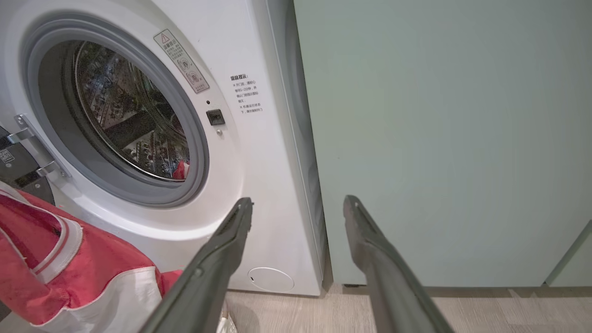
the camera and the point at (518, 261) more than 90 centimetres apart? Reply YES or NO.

NO

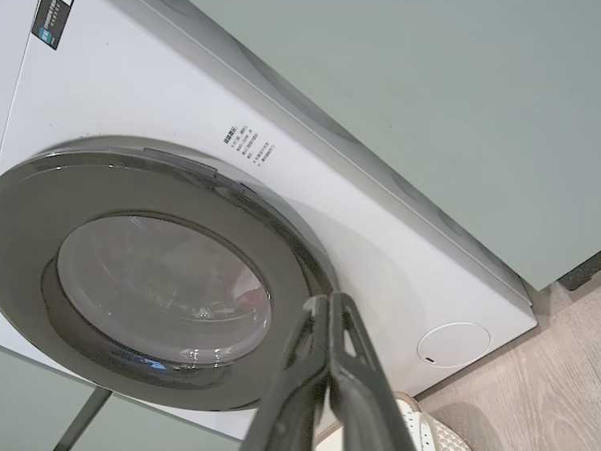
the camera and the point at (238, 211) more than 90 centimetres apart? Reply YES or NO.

NO

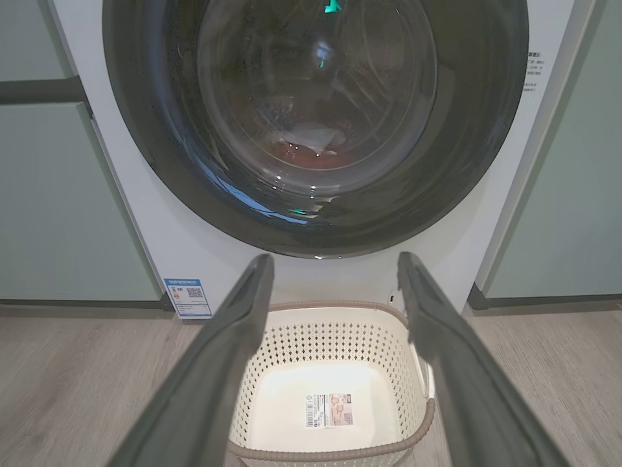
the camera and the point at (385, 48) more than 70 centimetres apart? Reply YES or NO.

NO

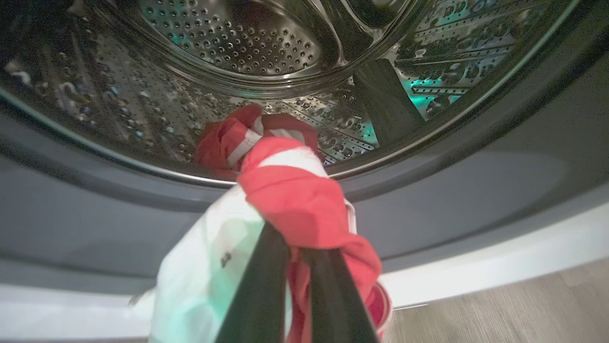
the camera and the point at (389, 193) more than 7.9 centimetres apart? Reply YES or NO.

YES

